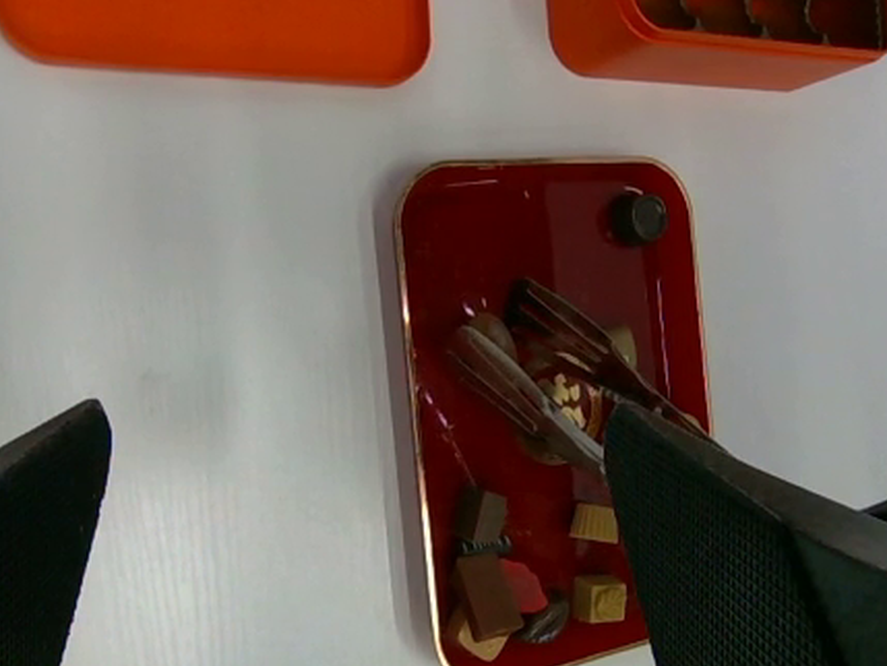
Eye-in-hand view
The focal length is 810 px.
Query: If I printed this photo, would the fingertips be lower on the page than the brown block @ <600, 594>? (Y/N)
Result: N
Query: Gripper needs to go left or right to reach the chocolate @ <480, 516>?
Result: right
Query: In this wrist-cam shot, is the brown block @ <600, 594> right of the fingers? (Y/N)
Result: Y
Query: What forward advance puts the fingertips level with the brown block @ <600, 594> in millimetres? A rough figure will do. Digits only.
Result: 68
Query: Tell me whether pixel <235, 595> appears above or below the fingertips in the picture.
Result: below
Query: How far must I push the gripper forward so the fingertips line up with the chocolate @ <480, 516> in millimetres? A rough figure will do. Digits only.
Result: 85
